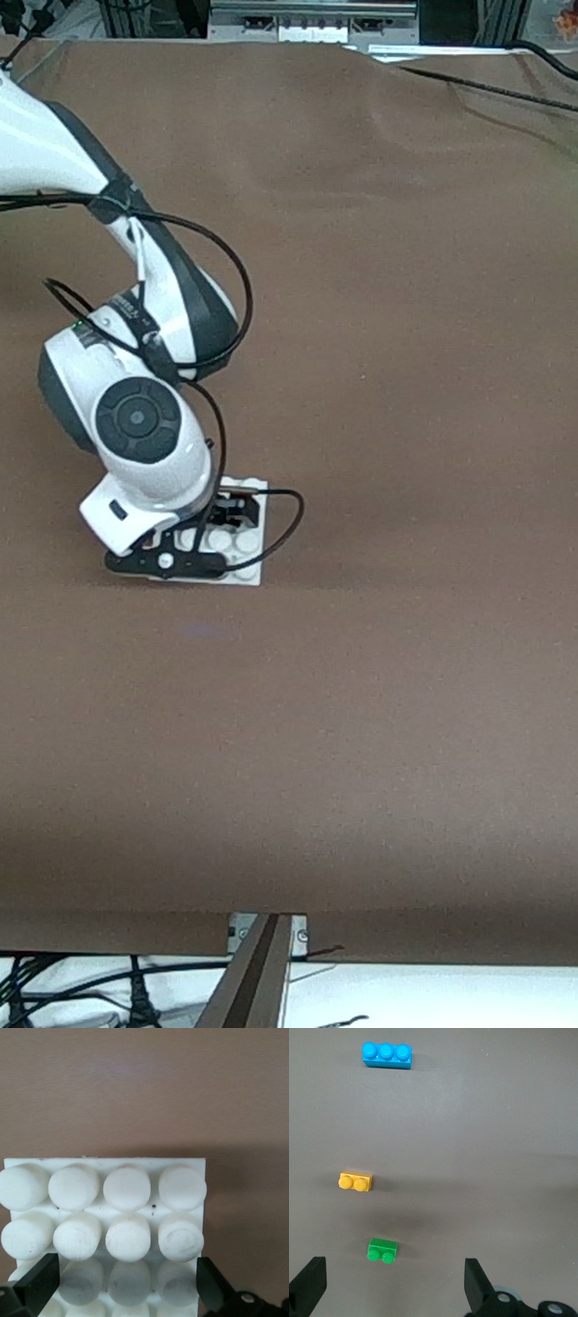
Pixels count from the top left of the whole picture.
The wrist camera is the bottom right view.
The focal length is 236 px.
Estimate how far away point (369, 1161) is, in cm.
52.7
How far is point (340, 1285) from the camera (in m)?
0.582
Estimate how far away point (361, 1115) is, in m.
0.509
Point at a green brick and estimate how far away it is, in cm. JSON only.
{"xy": [382, 1250], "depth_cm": 52.5}
